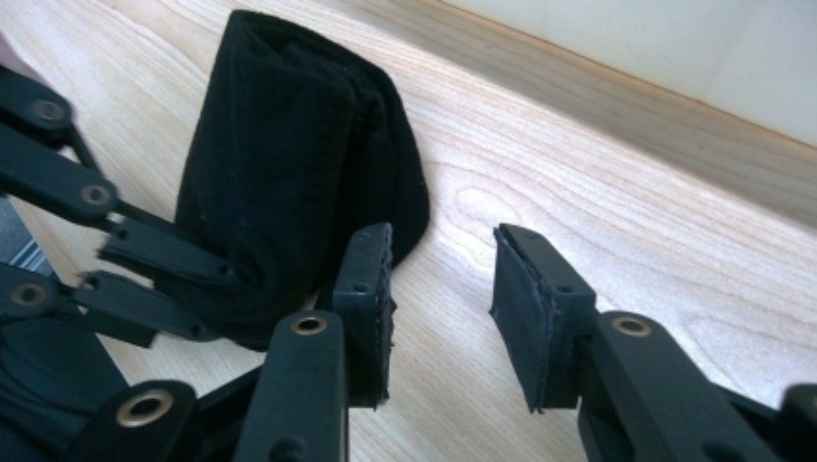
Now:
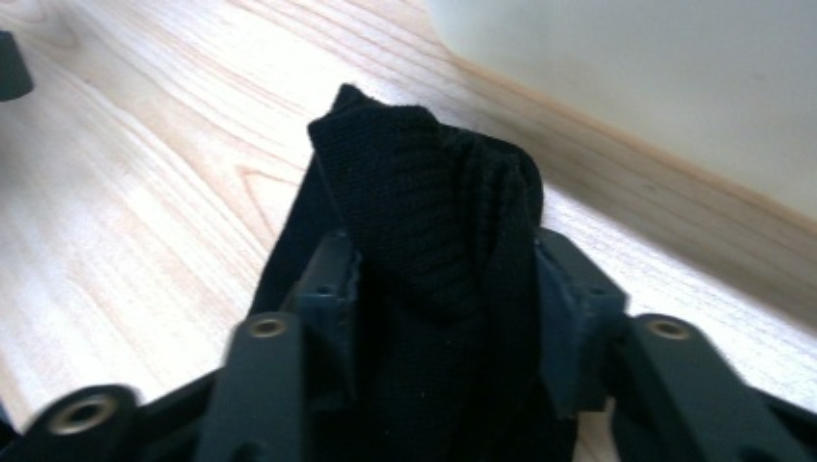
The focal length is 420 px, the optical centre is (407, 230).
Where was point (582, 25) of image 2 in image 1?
out of view
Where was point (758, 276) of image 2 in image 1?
[542, 91]
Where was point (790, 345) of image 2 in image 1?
[553, 125]
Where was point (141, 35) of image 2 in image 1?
out of view
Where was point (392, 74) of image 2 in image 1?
out of view
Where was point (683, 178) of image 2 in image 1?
[508, 42]
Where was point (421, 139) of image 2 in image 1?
moved
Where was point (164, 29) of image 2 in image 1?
out of view
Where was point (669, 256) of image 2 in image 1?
[493, 85]
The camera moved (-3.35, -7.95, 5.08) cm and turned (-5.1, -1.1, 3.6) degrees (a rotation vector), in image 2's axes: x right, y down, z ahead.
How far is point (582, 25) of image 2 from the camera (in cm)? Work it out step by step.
Match in image 1: out of view, so can't triangulate
Depth by eye ≈ 8.3 cm
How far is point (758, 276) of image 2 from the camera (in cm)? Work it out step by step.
Match in image 1: (542, 91)
Lens distortion: small
Corrected for the turn = (542, 91) rotated by (5.1, 1.1, -3.6) degrees = (545, 38)
Parallax in y = 38 - 276 = -238 px
Pixels from centre = 38 - 230 = -192 px
Depth = (focal length × move down - pixels from centre × move ahead) / parallax = (420 × (-7.95) - (-192) × 5.08) / (-238) = (-3339 - (-975.36)) / (-238) = -2363.64 / (-238) = 9.9 cm
